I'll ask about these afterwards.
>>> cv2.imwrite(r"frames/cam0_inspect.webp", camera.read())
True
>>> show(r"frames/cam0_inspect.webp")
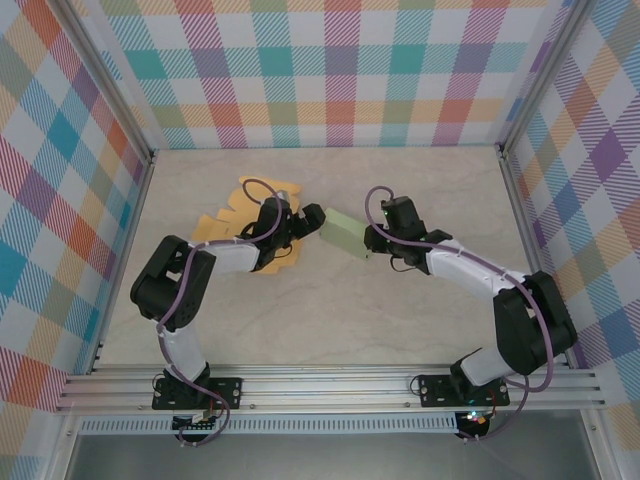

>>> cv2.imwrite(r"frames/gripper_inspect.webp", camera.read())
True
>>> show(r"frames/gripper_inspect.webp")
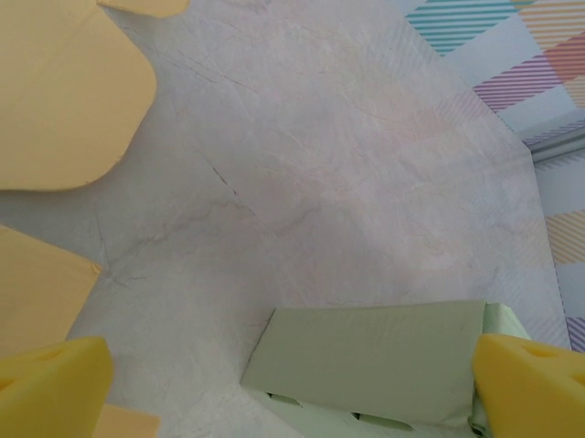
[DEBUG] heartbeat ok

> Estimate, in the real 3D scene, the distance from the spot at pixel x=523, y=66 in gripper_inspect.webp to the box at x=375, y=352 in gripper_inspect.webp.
51.0 centimeters.
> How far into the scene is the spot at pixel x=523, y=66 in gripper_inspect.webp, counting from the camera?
46.8 centimeters.
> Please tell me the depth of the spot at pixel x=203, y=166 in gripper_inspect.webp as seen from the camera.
17.1 centimeters.
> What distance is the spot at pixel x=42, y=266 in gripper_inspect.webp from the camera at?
11.5 centimeters.
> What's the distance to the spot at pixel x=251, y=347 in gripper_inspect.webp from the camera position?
16.5 centimeters.
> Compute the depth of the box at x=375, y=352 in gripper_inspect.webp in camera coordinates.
12.3 centimeters.
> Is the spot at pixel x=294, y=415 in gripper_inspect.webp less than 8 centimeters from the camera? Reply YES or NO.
NO.
